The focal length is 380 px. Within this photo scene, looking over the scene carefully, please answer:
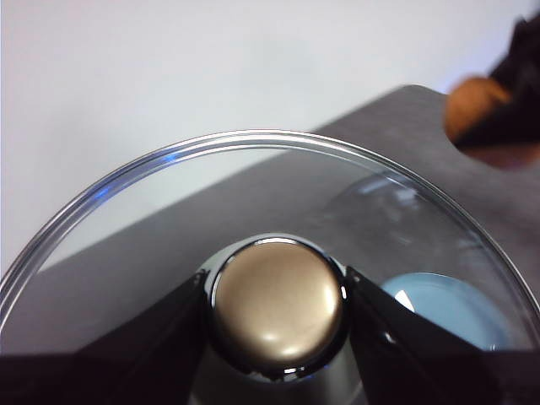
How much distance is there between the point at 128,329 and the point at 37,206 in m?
0.651

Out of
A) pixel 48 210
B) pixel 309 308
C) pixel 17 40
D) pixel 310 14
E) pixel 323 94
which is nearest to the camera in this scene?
pixel 309 308

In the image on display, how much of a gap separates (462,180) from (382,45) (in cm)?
38.9

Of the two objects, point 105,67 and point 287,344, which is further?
point 105,67

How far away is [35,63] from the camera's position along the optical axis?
53.7cm

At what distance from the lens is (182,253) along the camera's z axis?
26.77 inches

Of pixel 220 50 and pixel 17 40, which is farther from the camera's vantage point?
pixel 220 50

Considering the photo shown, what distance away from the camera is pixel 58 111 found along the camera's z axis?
0.585 metres

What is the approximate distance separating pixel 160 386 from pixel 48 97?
0.605m

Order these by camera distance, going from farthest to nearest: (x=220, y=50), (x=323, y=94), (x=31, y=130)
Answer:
(x=323, y=94)
(x=220, y=50)
(x=31, y=130)

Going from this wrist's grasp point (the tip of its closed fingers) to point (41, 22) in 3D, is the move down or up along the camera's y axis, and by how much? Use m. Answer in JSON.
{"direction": "up", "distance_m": 0.273}

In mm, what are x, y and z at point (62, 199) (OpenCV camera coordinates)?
(-364, -6, 655)

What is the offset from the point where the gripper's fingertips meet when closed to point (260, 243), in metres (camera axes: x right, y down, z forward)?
(-0.005, -0.014, -0.014)

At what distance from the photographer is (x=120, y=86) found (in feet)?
2.054

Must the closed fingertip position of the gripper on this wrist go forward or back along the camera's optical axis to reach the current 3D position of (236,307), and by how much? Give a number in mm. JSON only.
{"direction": "back", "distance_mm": 27}

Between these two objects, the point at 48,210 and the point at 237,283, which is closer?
the point at 237,283

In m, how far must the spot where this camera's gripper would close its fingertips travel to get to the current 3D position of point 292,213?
0.569

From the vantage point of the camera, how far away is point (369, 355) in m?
0.100

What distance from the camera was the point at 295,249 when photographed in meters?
0.117

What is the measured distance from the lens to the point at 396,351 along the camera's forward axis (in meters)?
0.084

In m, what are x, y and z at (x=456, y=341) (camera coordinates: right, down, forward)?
(0.040, 0.030, 0.085)

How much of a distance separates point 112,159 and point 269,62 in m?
0.365

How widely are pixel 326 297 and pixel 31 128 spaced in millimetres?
614

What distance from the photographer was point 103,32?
0.575 meters

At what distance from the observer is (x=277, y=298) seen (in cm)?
10.7

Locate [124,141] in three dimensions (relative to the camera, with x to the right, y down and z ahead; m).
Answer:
(-0.267, -0.109, 0.678)

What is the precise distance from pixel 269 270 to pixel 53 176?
633mm
